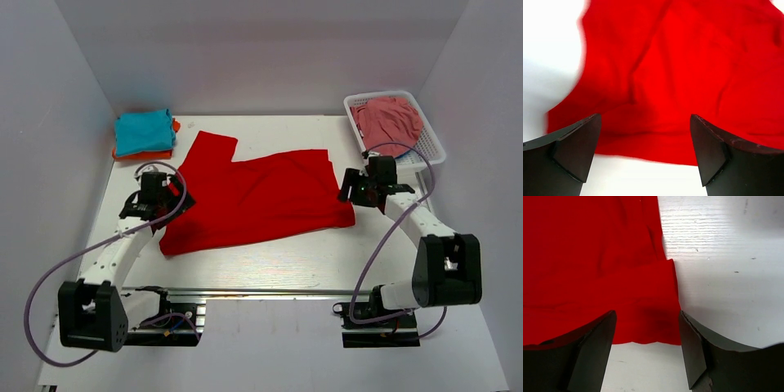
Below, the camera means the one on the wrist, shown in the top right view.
How far back from the lens is the red shirt at (685, 73)? Reply in plain English.
The camera is separated from the red shirt at (685, 73) by 0.253 m.
How far back from the lens is point (723, 110)? Reply in plain English.
The camera is separated from point (723, 110) by 0.301 m.
How far back from the lens is point (783, 81)? Reply in plain English.
The camera is separated from point (783, 81) by 0.343 m.
How far back from the lens is point (582, 92)? Reply in plain English.
The camera is separated from point (582, 92) by 0.210 m.
